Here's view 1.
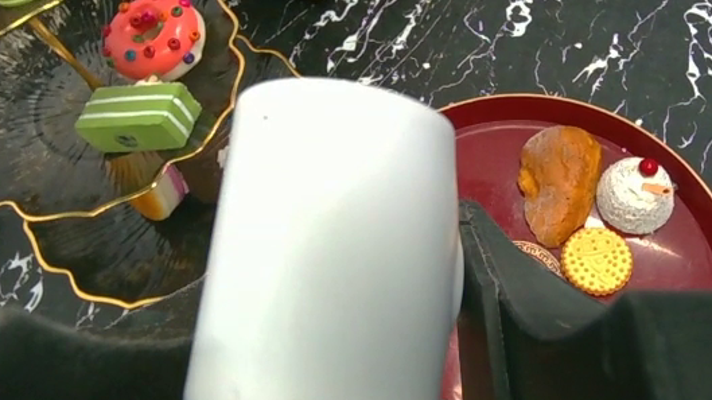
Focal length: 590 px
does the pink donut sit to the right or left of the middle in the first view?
Left.
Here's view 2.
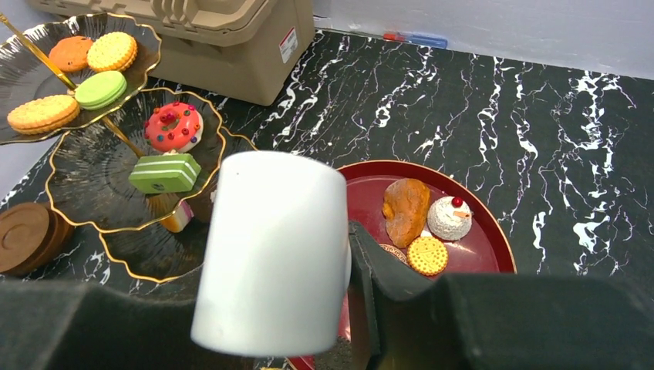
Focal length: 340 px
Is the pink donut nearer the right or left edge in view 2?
Left.
